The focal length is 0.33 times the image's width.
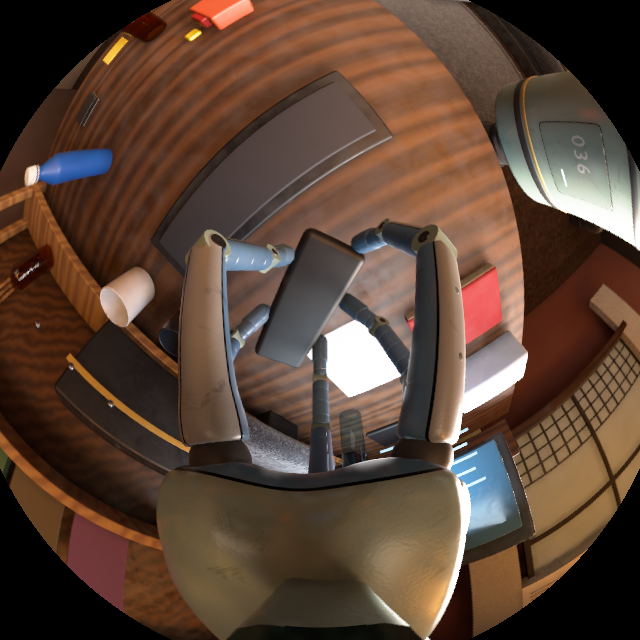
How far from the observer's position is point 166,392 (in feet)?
1.22

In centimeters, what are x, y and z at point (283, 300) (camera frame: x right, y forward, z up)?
(-2.9, 16.4, 1.5)

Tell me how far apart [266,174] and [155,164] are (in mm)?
217

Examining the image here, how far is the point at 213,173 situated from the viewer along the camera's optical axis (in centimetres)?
22.9

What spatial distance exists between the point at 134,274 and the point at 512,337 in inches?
34.76

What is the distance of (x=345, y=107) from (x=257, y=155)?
139 millimetres

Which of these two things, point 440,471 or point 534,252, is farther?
point 534,252

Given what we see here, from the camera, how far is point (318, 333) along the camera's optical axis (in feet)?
0.60

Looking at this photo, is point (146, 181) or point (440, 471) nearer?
point (440, 471)

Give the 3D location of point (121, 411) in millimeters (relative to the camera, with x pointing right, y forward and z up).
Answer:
(-385, 255, -177)

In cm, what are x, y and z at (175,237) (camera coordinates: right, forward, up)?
(-24.2, 28.0, 13.8)

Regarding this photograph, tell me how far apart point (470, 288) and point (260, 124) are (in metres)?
0.44

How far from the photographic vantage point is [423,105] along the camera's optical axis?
17.4cm

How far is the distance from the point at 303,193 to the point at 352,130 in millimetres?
119

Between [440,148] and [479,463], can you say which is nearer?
[440,148]

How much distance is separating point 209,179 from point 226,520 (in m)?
0.35

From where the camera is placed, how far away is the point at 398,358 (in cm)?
12.7

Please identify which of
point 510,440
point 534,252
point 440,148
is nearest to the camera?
point 440,148

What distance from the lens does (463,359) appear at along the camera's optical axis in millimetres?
44

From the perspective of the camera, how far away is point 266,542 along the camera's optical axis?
0.059 ft

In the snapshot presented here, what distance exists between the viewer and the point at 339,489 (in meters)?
0.03

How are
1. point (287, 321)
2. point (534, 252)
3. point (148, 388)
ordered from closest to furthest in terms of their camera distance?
point (287, 321), point (148, 388), point (534, 252)

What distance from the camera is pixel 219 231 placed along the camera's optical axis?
0.28 meters
